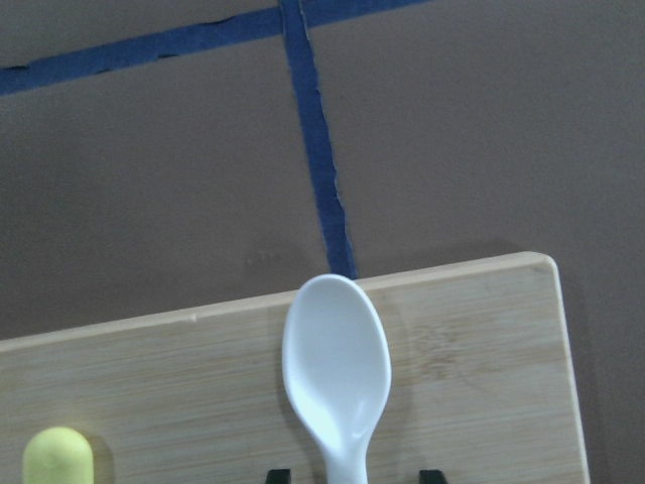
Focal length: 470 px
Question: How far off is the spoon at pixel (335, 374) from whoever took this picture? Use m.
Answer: 0.145m

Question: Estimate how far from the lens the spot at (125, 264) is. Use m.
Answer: 0.171m

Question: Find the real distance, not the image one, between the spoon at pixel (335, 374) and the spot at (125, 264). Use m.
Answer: 0.087m

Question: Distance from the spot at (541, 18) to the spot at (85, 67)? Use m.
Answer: 0.163m

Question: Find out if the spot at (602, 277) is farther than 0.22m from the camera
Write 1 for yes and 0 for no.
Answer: 0

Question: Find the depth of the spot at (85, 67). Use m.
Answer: 0.169m

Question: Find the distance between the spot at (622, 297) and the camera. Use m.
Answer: 0.164m

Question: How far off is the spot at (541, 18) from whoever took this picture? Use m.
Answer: 0.162m

